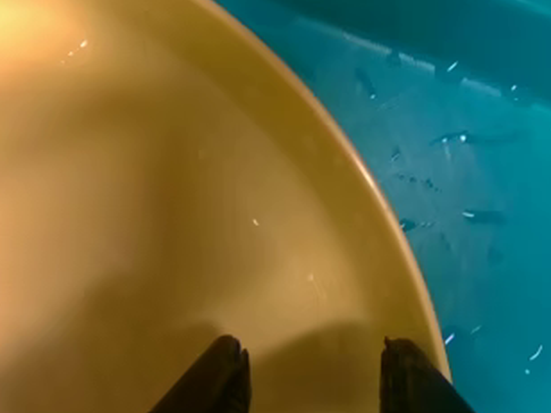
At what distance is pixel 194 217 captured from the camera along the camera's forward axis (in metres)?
0.105

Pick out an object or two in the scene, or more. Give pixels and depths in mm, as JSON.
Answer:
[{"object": "yellow plate", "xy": [9, 161], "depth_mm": 102}]

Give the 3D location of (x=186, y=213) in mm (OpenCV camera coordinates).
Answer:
(-15, 1, 105)

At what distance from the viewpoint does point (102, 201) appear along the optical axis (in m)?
0.104

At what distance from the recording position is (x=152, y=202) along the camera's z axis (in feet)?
0.343

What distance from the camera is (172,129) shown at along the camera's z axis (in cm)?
10.3

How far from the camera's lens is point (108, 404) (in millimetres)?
106

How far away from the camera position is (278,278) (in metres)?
0.105

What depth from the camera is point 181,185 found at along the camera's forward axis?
10.4 cm

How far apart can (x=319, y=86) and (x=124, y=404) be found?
0.068 meters

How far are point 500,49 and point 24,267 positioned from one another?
96mm

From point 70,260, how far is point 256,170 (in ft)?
0.117

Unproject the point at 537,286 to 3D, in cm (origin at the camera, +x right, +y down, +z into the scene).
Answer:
(5.4, 1.6, 11.6)

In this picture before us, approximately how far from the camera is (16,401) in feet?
0.343

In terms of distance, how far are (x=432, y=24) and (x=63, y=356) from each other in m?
0.090
